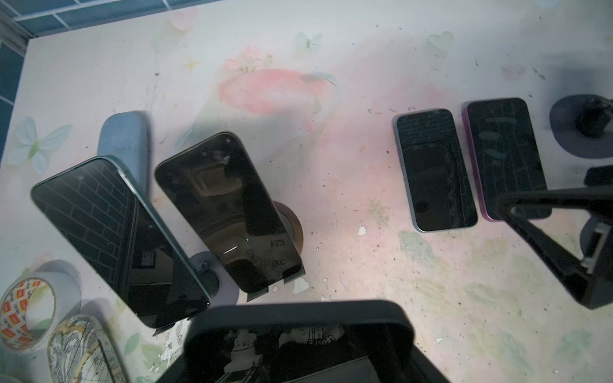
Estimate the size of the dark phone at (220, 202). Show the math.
Physical size ~ 15.0 cm
Edges: (191, 147), (267, 290)
Size in the image = sqrt((267 - 191)**2 + (290 - 147)**2) = 162 px
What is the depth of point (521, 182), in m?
0.254
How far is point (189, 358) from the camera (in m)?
0.064
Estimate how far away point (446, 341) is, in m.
0.237
